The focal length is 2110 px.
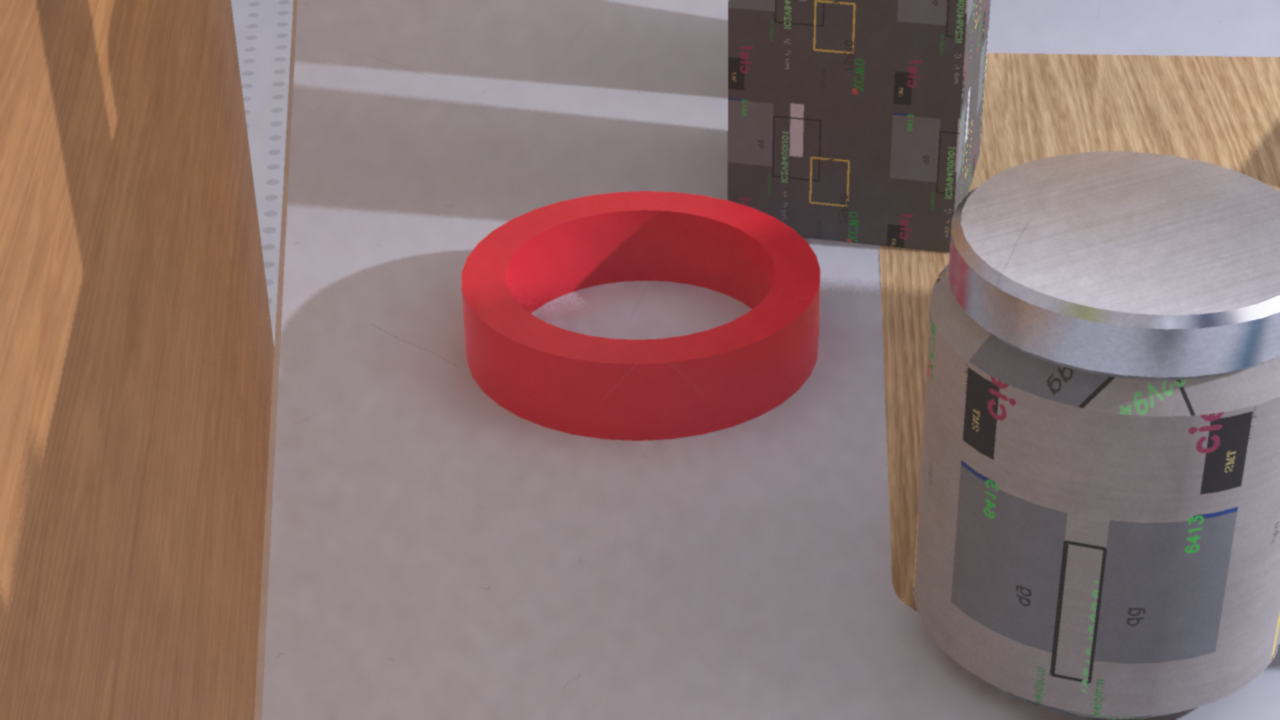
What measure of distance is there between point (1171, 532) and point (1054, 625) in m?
0.034

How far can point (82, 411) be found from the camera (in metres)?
0.697

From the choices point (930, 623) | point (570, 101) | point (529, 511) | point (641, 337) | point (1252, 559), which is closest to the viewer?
point (1252, 559)

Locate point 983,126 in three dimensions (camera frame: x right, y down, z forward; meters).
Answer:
(0.119, -0.081, 0.731)

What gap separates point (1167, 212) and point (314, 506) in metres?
0.227

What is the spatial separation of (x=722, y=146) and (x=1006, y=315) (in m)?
0.305

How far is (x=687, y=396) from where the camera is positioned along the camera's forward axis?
560mm

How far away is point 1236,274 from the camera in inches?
16.76

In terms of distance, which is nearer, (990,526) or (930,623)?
(990,526)

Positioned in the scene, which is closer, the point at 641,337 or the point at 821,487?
the point at 821,487

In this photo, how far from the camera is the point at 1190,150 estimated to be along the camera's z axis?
2.336 ft

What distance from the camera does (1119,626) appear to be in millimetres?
445

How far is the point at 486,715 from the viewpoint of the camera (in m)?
0.471

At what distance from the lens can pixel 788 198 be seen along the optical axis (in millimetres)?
657

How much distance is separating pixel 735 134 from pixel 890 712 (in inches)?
9.25

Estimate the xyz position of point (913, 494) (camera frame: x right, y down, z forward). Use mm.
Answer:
(70, 34, 541)

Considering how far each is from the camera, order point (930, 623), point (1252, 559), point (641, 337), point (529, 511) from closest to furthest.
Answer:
point (1252, 559) < point (930, 623) < point (529, 511) < point (641, 337)

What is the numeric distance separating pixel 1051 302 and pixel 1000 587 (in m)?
0.070

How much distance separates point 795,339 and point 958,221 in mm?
131

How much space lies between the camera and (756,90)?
0.641 meters

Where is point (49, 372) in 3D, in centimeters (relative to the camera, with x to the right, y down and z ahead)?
(-18.0, 0.4, 64.3)

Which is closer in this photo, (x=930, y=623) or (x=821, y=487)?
(x=930, y=623)

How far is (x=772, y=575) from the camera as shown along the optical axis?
0.513 m
